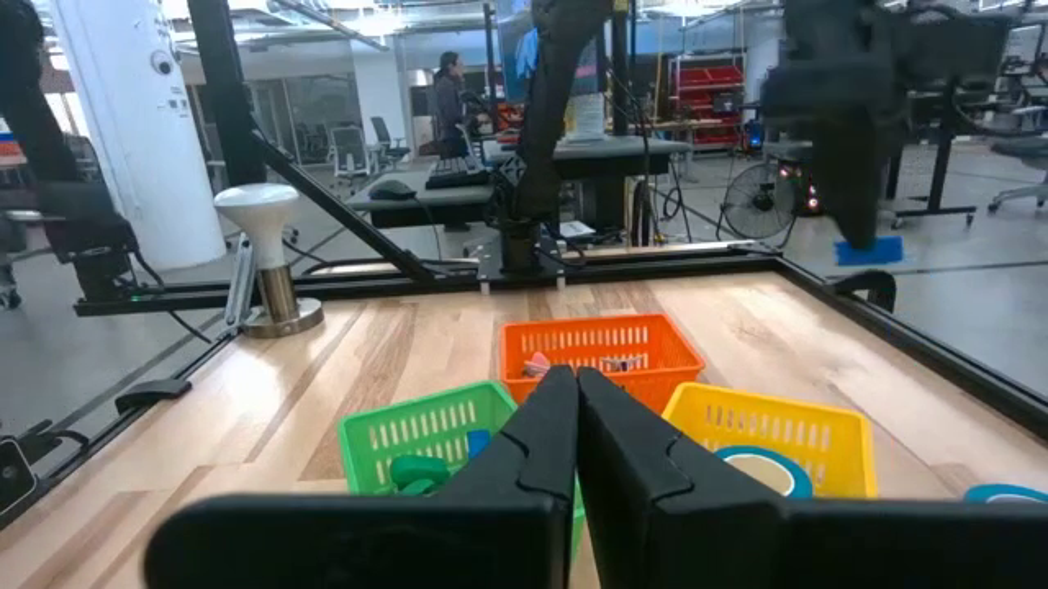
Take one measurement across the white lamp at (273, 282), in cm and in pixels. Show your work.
Physical size ≈ 18.0 cm
Edges: (253, 186), (284, 335)
Size in the image = sqrt((284 - 253)^2 + (335 - 186)^2) = 152 px
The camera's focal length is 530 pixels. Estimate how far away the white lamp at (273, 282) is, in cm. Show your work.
Depth = focal length * physical size / size in the image = 530 * 18.0 / 152 = 62.8 cm
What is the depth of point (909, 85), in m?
0.32
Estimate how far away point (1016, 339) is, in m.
1.95
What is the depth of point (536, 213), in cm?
71.9
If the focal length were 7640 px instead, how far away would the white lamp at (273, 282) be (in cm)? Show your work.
Depth = focal length * physical size / size in the image = 7640 * 18.0 / 152 = 904.7 cm
